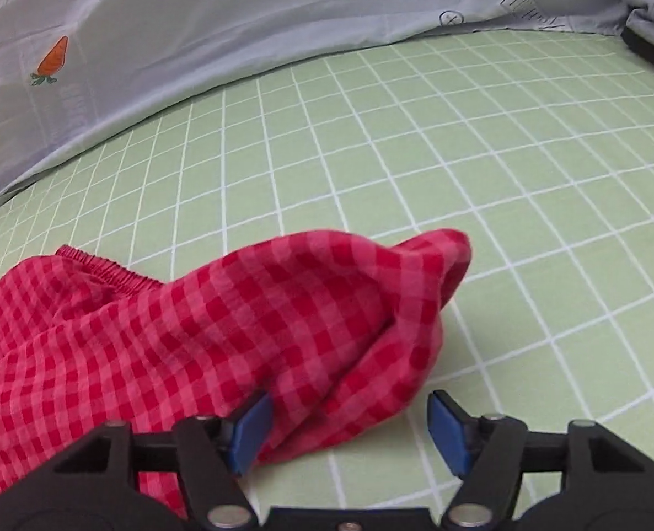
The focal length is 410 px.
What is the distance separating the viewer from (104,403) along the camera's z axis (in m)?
0.16

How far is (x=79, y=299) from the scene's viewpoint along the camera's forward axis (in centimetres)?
21.0

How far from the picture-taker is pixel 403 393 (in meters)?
0.14

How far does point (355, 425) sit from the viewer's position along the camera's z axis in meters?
0.15

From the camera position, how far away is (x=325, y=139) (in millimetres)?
296

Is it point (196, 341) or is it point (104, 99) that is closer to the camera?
point (196, 341)

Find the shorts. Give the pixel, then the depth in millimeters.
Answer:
[169, 355], 161 millimeters

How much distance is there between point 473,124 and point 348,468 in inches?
9.68

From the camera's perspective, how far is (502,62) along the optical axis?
33.6cm

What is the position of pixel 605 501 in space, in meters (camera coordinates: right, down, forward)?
(0.044, 0.037, 0.046)

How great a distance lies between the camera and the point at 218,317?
14.8 centimetres

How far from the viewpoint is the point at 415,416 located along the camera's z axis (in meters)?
0.15

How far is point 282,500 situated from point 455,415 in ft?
0.29

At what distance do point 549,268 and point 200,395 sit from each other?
176 millimetres

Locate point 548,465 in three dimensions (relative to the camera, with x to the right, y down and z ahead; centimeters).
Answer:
(4.9, 4.4, 7.4)

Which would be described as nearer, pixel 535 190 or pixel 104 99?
pixel 535 190

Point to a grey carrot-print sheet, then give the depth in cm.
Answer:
(180,8), 34.5 cm

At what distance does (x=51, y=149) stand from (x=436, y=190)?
17.55 inches

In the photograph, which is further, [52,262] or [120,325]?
[52,262]
